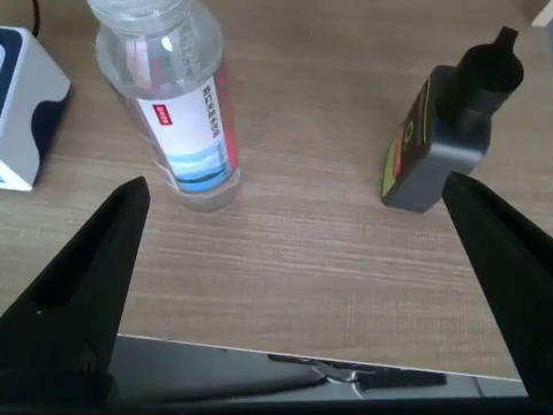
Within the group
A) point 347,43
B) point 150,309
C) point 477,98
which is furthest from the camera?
point 347,43

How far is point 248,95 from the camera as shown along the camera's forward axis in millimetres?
342

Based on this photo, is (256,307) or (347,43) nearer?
(256,307)

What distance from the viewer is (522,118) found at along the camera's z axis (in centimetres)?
35.8

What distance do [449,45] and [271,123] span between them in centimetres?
20.0

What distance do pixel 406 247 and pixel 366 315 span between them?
65 mm

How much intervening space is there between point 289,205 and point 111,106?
18.4 centimetres

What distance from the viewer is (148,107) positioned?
0.583ft

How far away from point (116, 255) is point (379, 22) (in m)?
0.374

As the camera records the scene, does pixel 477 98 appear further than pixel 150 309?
No

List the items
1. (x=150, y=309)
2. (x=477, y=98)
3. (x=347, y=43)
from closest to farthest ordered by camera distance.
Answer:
1. (x=477, y=98)
2. (x=150, y=309)
3. (x=347, y=43)

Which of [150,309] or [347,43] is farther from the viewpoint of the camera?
[347,43]

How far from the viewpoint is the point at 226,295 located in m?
0.281

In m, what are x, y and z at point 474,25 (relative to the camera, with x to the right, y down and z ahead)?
(0.200, -0.184, 0.387)

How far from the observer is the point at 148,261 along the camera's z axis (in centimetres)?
28.7

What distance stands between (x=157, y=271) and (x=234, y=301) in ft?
0.208

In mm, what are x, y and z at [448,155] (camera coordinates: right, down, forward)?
(104, -32, 232)

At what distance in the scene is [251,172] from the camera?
0.317 metres

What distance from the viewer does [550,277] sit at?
8.4cm

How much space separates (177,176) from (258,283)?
0.101 m

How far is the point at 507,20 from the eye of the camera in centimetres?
39.5

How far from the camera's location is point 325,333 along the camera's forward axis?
0.273 m

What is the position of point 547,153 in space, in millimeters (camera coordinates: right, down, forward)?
(244, -48, 346)
